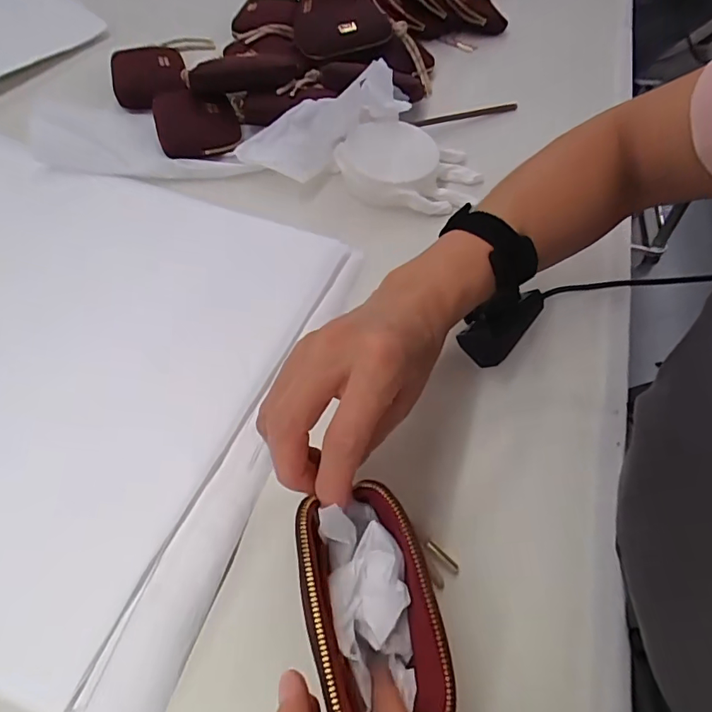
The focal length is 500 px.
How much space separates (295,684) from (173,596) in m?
0.104

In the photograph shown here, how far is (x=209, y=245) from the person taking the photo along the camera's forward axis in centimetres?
47.9

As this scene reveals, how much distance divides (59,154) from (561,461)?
20.57 inches

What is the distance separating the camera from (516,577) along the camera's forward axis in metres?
0.321

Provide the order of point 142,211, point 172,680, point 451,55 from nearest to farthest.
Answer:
point 172,680 < point 142,211 < point 451,55

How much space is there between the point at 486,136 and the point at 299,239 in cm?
28.4

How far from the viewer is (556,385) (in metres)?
0.376

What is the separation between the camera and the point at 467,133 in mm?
554

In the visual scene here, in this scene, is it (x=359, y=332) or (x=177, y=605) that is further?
(x=177, y=605)

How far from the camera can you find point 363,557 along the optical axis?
246 mm

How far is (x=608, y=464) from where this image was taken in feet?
1.146

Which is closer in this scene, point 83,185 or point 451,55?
point 83,185

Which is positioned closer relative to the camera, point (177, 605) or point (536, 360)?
point (177, 605)

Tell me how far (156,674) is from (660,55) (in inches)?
55.56

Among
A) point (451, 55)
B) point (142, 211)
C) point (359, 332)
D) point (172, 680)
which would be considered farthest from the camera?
point (451, 55)

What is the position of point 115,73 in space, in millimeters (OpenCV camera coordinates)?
(-291, -344, 569)

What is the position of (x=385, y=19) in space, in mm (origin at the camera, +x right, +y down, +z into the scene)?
(37, -422, 585)

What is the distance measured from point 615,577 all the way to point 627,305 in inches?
8.67

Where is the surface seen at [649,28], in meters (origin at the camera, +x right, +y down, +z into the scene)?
(0.627, -0.700, 1.006)

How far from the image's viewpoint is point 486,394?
36.7cm

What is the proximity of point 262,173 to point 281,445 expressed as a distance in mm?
327

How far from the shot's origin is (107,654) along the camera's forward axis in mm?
272

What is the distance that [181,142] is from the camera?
1.599ft
